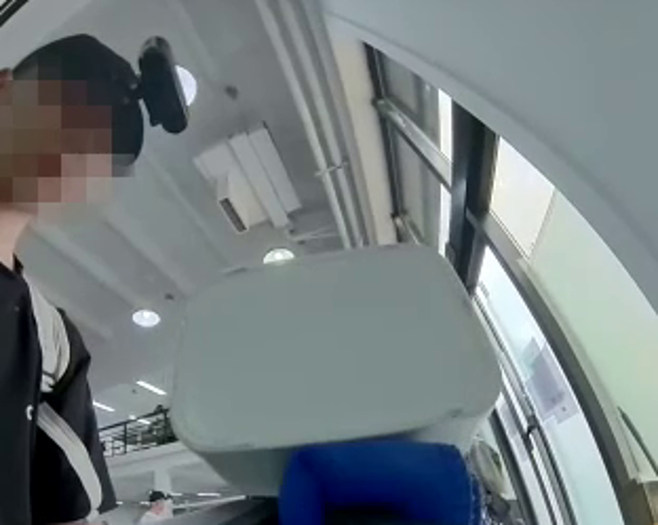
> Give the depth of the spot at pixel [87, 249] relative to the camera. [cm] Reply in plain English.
The z-distance from the camera to the spot at pixel [87, 249] is 447.3 cm.
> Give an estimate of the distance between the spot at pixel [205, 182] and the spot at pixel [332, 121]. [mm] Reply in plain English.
The actual distance between the spot at pixel [205, 182] and the spot at pixel [332, 121] is close to 1967 mm.
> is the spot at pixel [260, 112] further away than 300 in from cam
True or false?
false
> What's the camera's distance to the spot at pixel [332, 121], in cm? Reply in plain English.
The camera is separated from the spot at pixel [332, 121] by 369.7 cm.
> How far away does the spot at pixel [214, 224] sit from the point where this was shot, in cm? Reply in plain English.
Measured from the camera, the spot at pixel [214, 224] is 493.9 cm away.
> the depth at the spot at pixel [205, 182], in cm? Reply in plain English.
The camera sees the spot at pixel [205, 182] at a depth of 444.6 cm.
